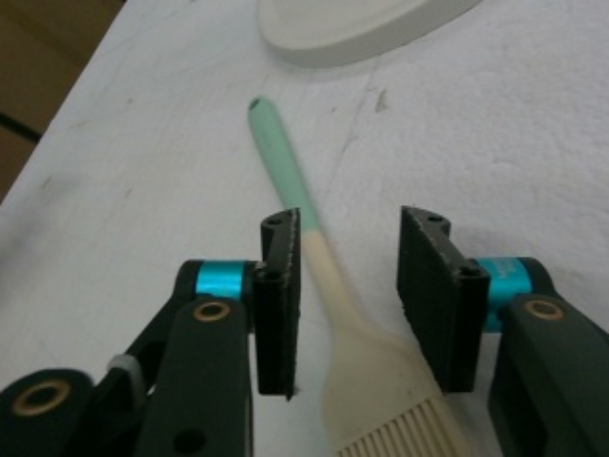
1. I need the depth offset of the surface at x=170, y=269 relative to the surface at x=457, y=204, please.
9 cm
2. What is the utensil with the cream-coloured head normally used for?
Spreading oil, butter or sauce on food
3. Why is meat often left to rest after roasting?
So it keeps more of its juices
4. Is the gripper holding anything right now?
No, its jaws are open and nothing is gripped between them.
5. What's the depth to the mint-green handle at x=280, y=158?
18 cm
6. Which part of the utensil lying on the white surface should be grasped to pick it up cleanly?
Grasp it by the handle so the end that touches food stays clean.
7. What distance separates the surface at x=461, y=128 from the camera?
13 cm
